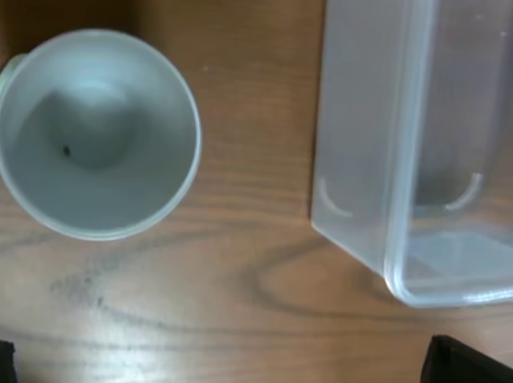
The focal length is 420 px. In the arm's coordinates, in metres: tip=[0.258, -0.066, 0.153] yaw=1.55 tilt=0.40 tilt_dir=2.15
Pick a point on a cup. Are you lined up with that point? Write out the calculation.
Cup: pixel (97, 133)
Where the gripper would land: (117, 206)
Gap right in the image ≈ -0.010 m
Gap up in the image ≈ 0.043 m
Image right, in the arm's axes = (cos(yaw), sin(yaw)) = (cos(1.55), sin(1.55)) = (0.021, 1.000)
Image up, in the arm's axes = (-sin(yaw), cos(yaw)) = (-1.000, 0.021)
Move = gap right × image right + gap up × image up = -0.010 × (0.021, 1.000) + 0.043 × (-1.000, 0.021) = (-0.043, -0.009) m
Target = tip + move = (0.258, -0.066) + (-0.043, -0.009) = (0.215, -0.075) m
Distance to move = √((-0.043)² + (-0.009)²) = 0.044 m
Lined up (within 0.02 m)? 0.044 ≥ 0.02, so no
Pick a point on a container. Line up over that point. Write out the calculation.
Container: pixel (468, 166)
Where the gripper would land: (117, 206)
Gap right in the image ≈ 0.272 m
Gap up in the image ≈ 0.016 m
Image right, in the arm's axes = (cos(yaw), sin(yaw)) = (cos(1.55), sin(1.55)) = (0.021, 1.000)
Image up, in the arm's axes = (-sin(yaw), cos(yaw)) = (-1.000, 0.021)
Move = gap right × image right + gap up × image up = 0.272 × (0.021, 1.000) + 0.016 × (-1.000, 0.021) = (-0.010, 0.272) m
Target = tip + move = (0.258, -0.066) + (-0.010, 0.272) = (0.248, 0.206) m
Distance to move = √((-0.010)² + 0.272²) = 0.272 m
Lined up already (within 0.02 m)? 0.272 ≥ 0.02, so no
